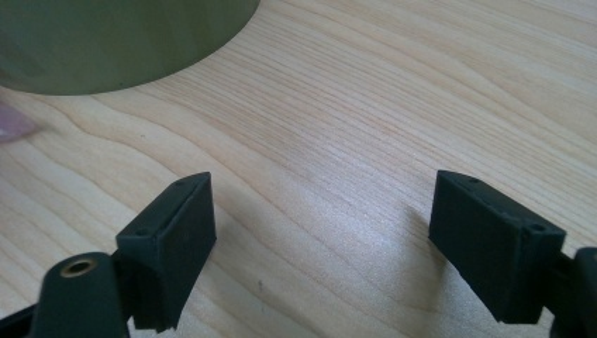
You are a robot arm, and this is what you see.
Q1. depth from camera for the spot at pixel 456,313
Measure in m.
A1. Approximately 0.091 meters.

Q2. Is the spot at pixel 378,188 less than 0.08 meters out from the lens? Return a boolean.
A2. false

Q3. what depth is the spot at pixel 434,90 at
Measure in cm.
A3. Roughly 13.5 centimeters from the viewpoint.

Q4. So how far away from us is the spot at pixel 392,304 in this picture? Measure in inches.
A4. The depth is 3.6 inches.

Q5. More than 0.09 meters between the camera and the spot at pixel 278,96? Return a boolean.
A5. true

